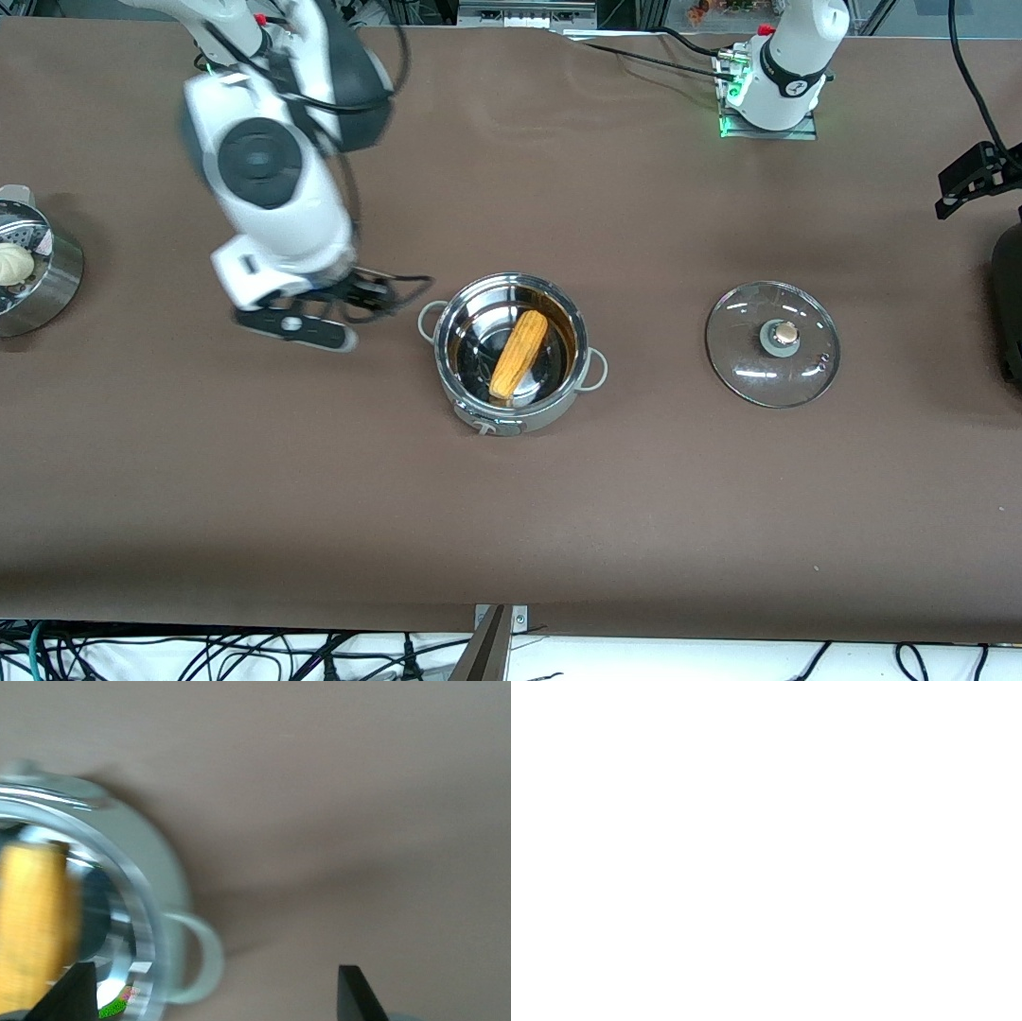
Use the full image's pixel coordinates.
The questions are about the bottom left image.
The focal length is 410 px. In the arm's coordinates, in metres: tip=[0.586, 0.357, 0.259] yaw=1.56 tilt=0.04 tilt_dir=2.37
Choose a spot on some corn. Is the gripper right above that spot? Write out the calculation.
Corn: pixel (28, 919)
Where the gripper would land: (228, 861)
Offset right in the image: about -0.159 m
Offset up in the image: about -0.029 m
Image right, in the arm's axes = (cos(yaw), sin(yaw)) = (cos(1.56), sin(1.56)) = (0.011, 1.000)
Image up, in the arm's axes = (-sin(yaw), cos(yaw)) = (-1.000, 0.011)
Move = offset right * image right + offset up * image up = -0.159 * (0.011, 1.000) + (-0.029) * (-1.000, 0.011) = (0.027, -0.159) m
Goal = tip + move = (0.586, 0.357) + (0.027, -0.159) = (0.613, 0.198) m
Length of the move = sqrt(0.027^2 + (-0.159)^2) = 0.161 m
Lined up (within 0.02 m)? 0.161 >= 0.02, so no
